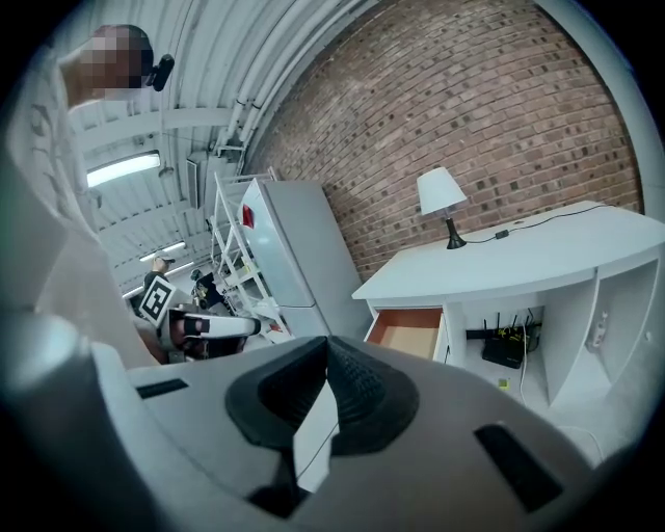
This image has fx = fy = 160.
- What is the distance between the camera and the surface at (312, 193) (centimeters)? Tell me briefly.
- It's 113.8 centimetres away.
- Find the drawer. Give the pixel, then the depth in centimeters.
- (410, 330), 61.3 centimetres
